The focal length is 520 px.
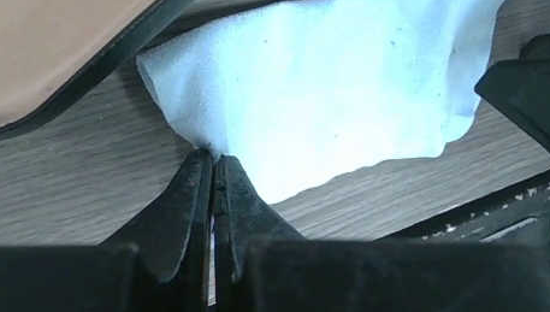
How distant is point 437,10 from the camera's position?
17.9cm

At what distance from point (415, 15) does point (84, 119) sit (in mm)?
112

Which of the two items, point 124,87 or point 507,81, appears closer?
point 124,87

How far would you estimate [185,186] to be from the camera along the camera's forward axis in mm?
118

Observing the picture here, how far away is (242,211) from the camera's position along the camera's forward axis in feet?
0.335

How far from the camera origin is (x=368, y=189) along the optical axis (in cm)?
20.9

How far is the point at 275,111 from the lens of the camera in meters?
0.160

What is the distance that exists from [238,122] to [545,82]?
9.7 centimetres

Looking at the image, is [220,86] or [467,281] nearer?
[467,281]

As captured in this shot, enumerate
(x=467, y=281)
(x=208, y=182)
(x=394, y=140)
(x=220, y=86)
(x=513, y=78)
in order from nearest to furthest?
1. (x=467, y=281)
2. (x=208, y=182)
3. (x=220, y=86)
4. (x=513, y=78)
5. (x=394, y=140)

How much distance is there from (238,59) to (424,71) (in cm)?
7.6

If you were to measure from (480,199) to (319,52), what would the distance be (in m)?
0.134

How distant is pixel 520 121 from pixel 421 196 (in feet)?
0.196

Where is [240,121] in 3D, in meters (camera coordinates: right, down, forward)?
(-0.011, -0.010, 0.153)

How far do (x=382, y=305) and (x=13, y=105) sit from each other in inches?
2.89

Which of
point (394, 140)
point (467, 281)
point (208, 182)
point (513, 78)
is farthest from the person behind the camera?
point (394, 140)

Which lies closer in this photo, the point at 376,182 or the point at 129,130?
the point at 129,130

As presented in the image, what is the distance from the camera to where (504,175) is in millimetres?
252

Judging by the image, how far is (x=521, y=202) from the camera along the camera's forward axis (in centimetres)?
26.8

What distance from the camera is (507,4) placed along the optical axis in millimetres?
200

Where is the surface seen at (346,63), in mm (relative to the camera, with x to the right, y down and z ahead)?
(23, -30, 170)

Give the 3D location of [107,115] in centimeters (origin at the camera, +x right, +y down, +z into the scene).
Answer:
(-4.6, -1.1, 14.0)

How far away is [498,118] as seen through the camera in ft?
0.753
